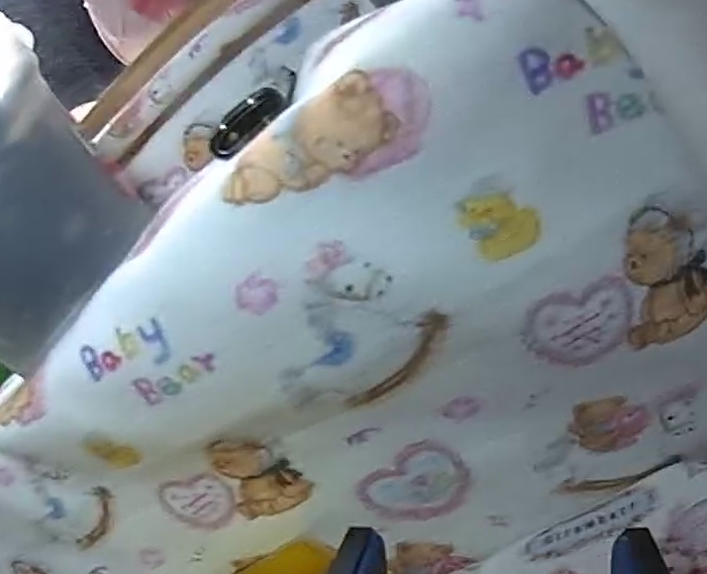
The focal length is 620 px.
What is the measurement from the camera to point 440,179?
12.8 centimetres

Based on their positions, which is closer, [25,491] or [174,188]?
[25,491]

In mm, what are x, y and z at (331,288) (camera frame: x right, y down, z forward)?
(-5, 0, 138)

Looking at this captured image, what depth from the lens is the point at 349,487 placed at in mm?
181

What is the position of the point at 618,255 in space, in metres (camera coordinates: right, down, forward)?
(0.061, -0.008, 0.134)

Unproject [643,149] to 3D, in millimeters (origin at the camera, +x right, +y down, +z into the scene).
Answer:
(61, -32, 122)

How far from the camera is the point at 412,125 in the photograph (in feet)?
0.407

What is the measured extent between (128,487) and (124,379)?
5.2 centimetres

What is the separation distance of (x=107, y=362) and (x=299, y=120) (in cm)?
8.0

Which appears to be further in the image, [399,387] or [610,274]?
[399,387]

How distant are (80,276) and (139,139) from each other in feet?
0.281

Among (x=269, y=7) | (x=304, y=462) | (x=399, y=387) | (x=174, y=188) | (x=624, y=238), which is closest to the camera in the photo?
(x=624, y=238)

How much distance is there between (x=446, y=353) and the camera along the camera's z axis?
14.8 cm

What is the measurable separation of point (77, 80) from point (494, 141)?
48.7 cm

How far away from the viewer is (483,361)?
149mm

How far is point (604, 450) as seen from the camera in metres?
0.167

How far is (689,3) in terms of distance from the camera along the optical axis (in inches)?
3.91

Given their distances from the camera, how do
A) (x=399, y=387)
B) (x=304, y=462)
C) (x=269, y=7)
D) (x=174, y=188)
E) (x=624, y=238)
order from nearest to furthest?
(x=624, y=238) < (x=399, y=387) < (x=304, y=462) < (x=269, y=7) < (x=174, y=188)

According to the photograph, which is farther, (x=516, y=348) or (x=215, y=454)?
(x=215, y=454)

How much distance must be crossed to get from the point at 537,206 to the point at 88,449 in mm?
146

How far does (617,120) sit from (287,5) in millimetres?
146

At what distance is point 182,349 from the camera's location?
0.150 m

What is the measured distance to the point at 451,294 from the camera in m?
0.138
